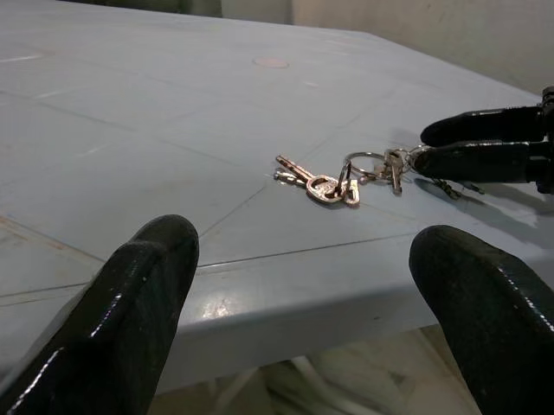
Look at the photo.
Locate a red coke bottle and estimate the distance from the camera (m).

not visible

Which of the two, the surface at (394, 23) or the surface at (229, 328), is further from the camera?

the surface at (394, 23)

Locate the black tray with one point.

not in view

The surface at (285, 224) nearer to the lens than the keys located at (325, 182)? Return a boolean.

true

